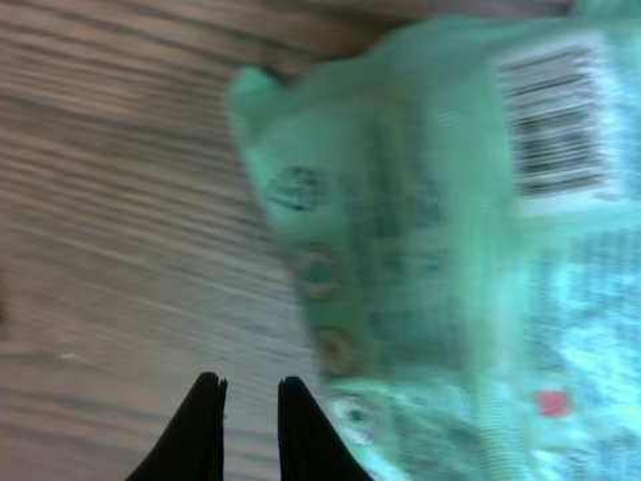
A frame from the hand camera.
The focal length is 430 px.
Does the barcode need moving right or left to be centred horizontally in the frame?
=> Left
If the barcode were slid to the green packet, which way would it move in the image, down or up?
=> Down
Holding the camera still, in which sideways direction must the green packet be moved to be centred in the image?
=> Left
